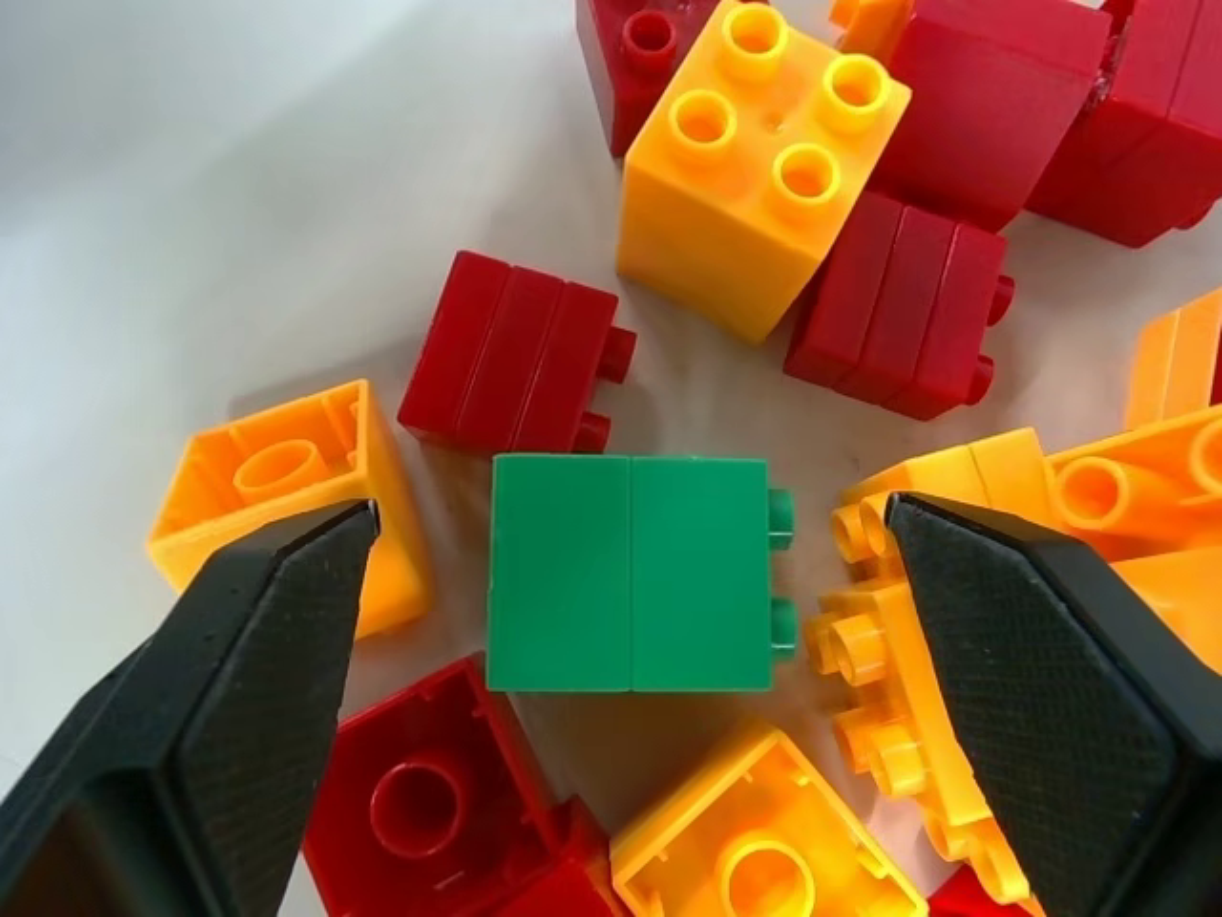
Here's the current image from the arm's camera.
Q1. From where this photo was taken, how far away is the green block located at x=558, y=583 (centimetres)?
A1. 10.0

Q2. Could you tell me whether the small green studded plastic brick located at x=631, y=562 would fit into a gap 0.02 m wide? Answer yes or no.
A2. no

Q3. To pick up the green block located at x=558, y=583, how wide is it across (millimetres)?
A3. 18

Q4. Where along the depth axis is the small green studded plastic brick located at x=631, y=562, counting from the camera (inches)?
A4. 4.0

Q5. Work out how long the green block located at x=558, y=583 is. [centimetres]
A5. 3.1

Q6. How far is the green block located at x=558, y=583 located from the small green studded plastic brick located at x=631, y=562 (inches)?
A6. 0.4

